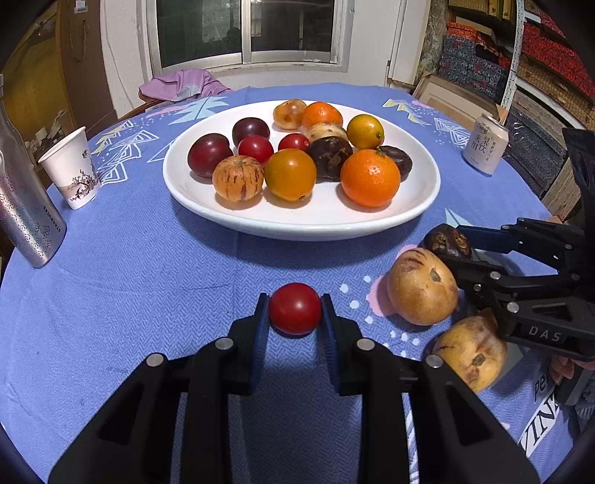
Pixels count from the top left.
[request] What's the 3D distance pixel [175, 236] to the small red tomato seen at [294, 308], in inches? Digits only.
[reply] 4.3
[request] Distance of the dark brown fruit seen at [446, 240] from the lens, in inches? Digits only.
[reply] 5.3
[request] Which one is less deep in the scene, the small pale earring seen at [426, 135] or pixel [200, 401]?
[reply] Not visible
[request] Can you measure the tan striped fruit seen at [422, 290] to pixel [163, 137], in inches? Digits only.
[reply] 14.4
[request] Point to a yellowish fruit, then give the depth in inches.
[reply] [470, 352], 3.0 inches
